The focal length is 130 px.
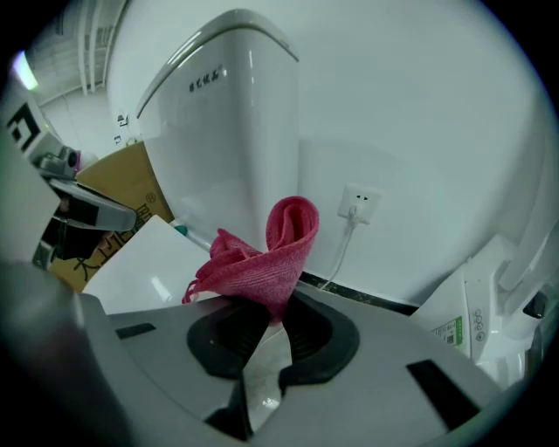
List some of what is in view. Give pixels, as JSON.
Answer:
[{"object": "pink cloth", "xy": [261, 257]}]

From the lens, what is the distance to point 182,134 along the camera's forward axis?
0.130 m

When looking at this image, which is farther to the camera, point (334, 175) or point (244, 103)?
point (334, 175)

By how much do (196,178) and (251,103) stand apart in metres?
0.127

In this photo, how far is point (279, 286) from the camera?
7.6cm

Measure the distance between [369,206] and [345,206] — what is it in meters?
0.057

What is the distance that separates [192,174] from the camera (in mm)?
165

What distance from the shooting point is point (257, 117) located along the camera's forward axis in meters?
0.100

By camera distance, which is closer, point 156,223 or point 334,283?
point 156,223

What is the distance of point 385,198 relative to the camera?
0.791 feet

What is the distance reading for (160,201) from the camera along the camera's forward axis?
37.6 cm

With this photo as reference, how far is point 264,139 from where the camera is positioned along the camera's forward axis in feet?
0.394

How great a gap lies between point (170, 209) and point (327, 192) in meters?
0.438

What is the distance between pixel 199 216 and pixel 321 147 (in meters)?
0.284

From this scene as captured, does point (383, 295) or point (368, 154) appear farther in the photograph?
point (383, 295)

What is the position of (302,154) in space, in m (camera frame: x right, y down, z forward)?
(0.055, -0.148, 0.275)

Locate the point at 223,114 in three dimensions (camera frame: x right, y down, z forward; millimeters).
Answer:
(-49, -93, 93)

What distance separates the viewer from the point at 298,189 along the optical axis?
32.9 centimetres
